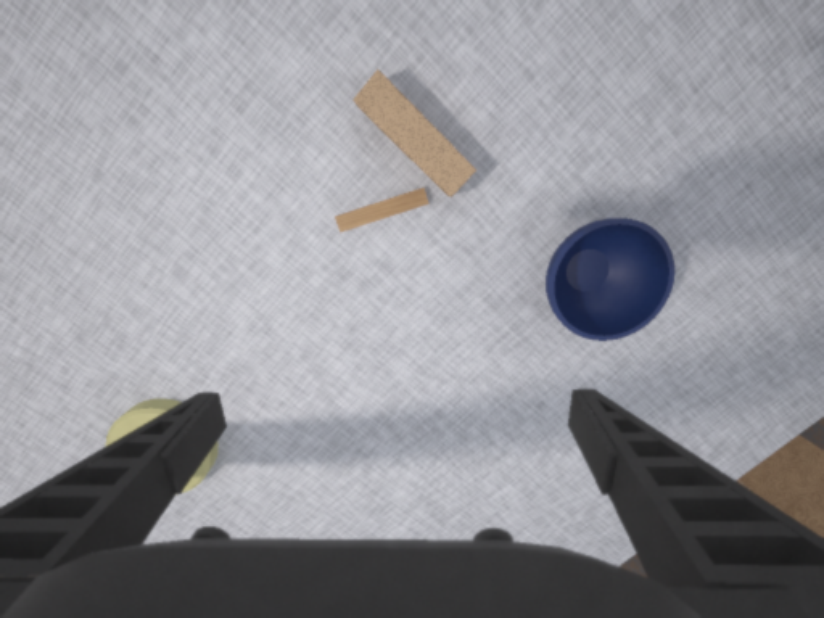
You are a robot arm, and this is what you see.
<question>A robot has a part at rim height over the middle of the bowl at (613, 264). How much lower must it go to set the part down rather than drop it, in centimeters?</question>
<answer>4.1</answer>
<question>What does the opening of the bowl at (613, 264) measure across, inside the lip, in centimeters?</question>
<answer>8.2</answer>
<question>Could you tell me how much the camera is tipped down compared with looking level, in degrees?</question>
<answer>73</answer>
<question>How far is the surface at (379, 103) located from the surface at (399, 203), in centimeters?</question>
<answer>7.1</answer>
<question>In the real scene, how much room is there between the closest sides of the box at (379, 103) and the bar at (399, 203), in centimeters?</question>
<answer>0.8</answer>
